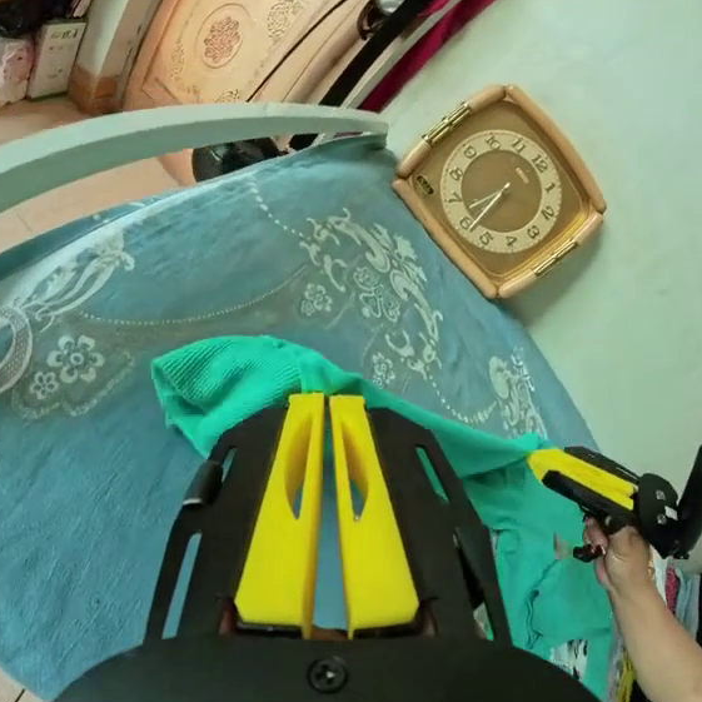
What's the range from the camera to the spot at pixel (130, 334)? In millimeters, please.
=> Maybe 279 mm.
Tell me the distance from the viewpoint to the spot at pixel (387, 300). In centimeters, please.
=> I'd say 58.6 cm.
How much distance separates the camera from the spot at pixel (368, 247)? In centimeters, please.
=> About 63.4 cm from the camera.
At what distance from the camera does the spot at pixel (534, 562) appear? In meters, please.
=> The camera is 0.517 m from the spot at pixel (534, 562).
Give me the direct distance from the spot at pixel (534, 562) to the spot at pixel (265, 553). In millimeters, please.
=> About 665 mm, straight-line.
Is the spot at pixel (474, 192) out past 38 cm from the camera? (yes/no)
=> Yes
